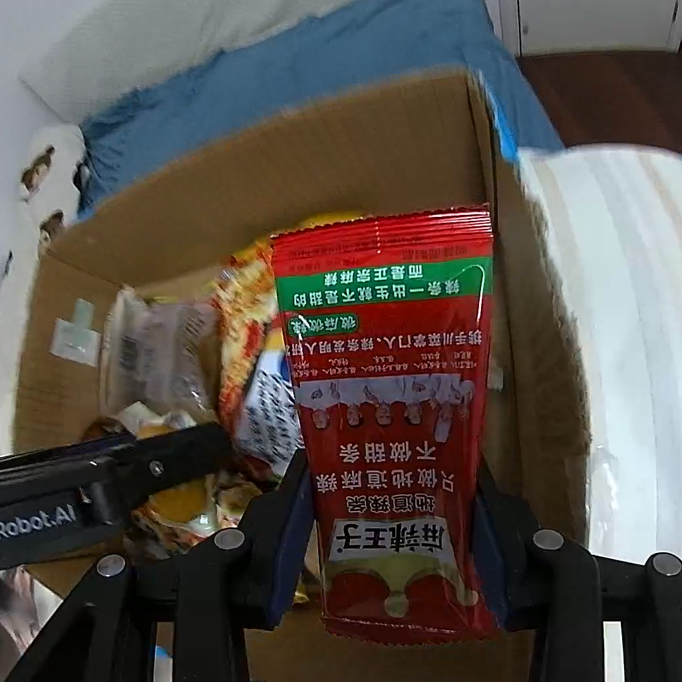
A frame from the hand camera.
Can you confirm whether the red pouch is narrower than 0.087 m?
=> yes
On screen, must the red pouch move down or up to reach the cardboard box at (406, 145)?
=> up
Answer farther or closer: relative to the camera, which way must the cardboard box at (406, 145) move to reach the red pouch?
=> closer
